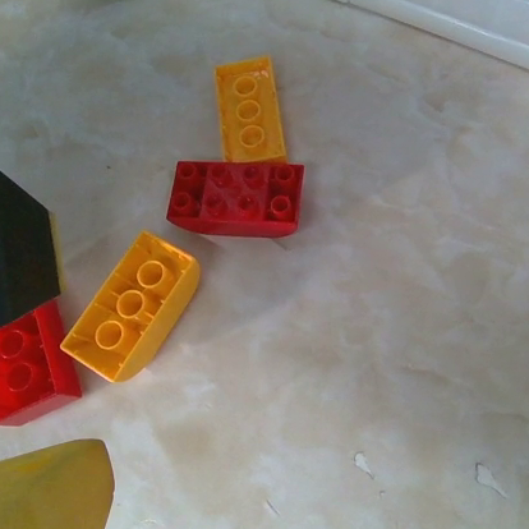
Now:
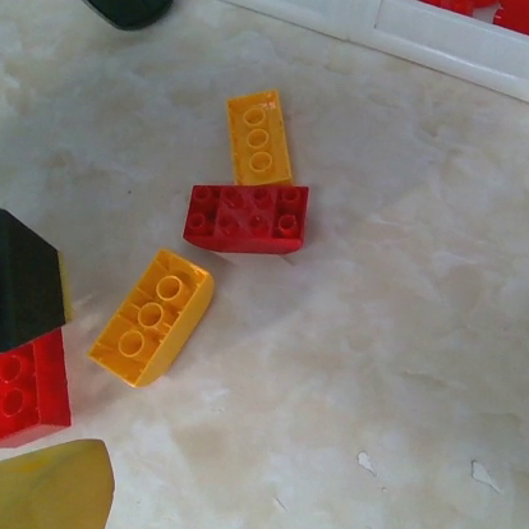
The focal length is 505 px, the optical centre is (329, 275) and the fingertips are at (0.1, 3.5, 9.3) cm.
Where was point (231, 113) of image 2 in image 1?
[220, 81]
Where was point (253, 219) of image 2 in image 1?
[243, 200]
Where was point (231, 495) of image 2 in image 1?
[219, 497]
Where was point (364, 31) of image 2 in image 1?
out of view
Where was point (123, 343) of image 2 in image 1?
[100, 334]
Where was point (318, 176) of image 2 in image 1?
[314, 154]
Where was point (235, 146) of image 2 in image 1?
[224, 118]
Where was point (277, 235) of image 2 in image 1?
[270, 218]
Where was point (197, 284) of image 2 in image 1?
[182, 270]
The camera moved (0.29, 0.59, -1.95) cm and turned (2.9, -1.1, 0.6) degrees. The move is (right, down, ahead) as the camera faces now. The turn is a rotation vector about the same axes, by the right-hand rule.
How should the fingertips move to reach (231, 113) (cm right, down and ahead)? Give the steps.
Match in image 1: (220, 81)
Lens distortion: small
With the camera's turn undone = (220, 81) rotated by (-2.9, 1.1, -0.6) degrees = (230, 112)
Parallax in x = 230 - 231 = -1 px, too small to triangulate
Depth ≈ 29.7 cm
Right of the camera = (x - centre x) * depth / focal length = (231 - 329) * 29.7 / 505 = -5.8 cm
Down from the camera = (y - centre y) * depth / focal length = (113 - 275) * 29.7 / 505 = -9.5 cm
From the fingertips = (right, down, depth) - fingertips = (-5.8, -9.5, 29.7) - (0.1, 3.5, 9.3) = (-5.9, -13.0, 20.4) cm
Would closing now pinch that exact spot? no
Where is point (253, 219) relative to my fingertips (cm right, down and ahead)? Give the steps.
Match in image 1: (243, 200)
Lens distortion: small
With the camera's turn undone = (243, 200) rotated by (-2.9, 1.1, -0.6) degrees = (253, 227)
Parallax in y = 227 - 219 = 8 px, too small to triangulate
Depth ≈ 25.8 cm
Right of the camera = (x - centre x) * depth / focal length = (253 - 329) * 25.8 / 505 = -3.9 cm
Down from the camera = (y - centre y) * depth / focal length = (219 - 275) * 25.8 / 505 = -2.9 cm
From the fingertips = (right, down, depth) - fingertips = (-3.9, -2.9, 25.8) - (0.1, 3.5, 9.3) = (-4.0, -6.4, 16.5) cm
Would closing now pinch that exact spot? no
